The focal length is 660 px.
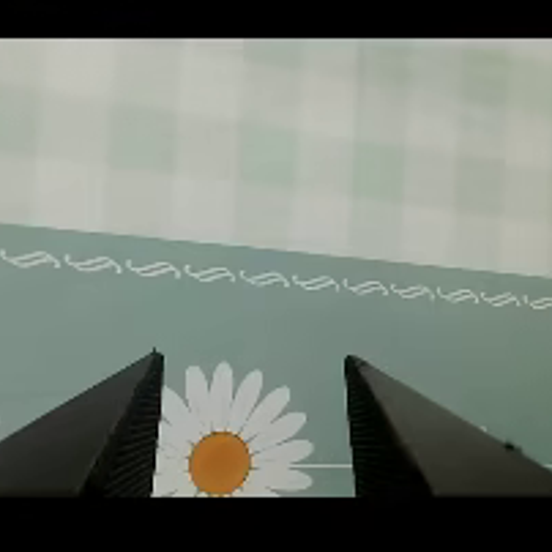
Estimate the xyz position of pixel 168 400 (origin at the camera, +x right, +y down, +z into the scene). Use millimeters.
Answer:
(-64, 74, 389)

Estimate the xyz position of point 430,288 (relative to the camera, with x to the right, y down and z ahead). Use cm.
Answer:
(10.5, 0.8, 45.0)

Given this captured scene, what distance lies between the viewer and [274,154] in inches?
16.63

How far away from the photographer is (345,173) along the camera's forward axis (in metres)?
0.436

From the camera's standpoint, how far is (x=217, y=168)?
410mm

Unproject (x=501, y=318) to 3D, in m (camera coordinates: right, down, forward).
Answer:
(0.159, 0.030, 0.465)

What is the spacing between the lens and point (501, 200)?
471 mm

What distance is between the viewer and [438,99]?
46.1 cm

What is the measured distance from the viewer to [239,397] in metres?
0.403

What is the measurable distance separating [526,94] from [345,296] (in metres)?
0.208

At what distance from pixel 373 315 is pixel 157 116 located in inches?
7.39

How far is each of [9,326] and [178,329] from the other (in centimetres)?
9.6

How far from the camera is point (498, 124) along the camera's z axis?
0.475 m

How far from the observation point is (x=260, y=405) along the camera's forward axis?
16.03 inches

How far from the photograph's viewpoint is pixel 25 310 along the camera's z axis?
37.0 centimetres

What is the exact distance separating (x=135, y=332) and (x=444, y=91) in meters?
0.270

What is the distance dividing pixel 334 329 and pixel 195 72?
185 mm

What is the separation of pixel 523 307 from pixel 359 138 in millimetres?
169
